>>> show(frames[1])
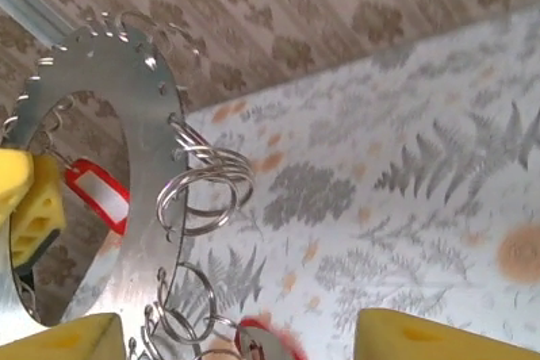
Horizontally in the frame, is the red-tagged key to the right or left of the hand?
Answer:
Left
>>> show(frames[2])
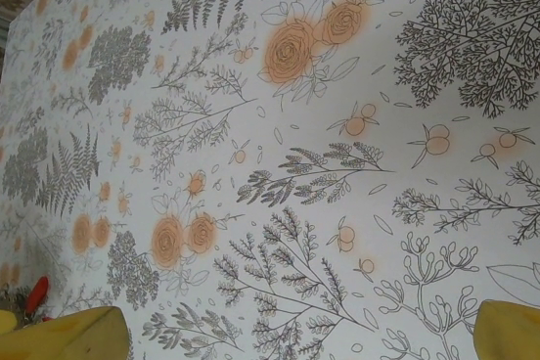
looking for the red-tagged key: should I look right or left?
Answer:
Left
